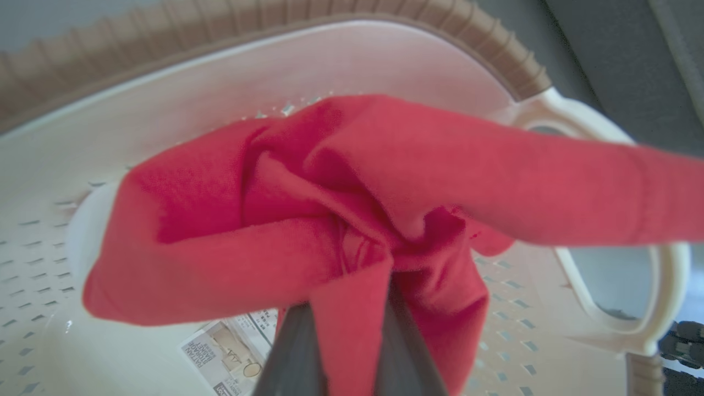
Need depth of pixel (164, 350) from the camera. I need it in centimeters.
The camera is 17.9cm from pixel (164, 350).
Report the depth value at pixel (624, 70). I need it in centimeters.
The depth is 21.9cm.
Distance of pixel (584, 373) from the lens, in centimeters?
Somewhere near 10.7cm.
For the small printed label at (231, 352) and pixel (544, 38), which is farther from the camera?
It would be pixel (544, 38).
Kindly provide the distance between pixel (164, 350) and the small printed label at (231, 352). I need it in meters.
Straight line: 0.044m.
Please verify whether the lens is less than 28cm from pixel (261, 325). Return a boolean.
true
